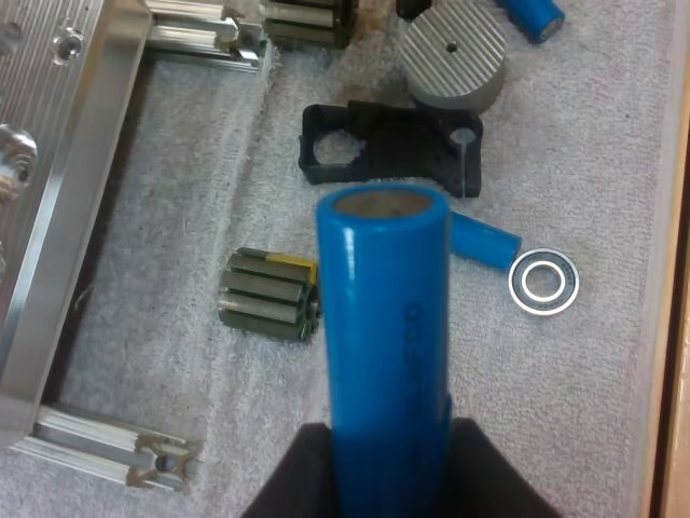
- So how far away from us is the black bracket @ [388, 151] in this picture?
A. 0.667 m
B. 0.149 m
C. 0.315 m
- C
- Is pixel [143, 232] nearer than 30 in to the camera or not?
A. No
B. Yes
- B
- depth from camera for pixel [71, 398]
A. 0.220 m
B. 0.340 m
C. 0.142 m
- B
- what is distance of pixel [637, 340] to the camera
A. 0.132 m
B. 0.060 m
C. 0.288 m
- C
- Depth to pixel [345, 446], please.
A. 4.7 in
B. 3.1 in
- B
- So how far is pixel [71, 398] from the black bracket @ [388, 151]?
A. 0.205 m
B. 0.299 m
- A
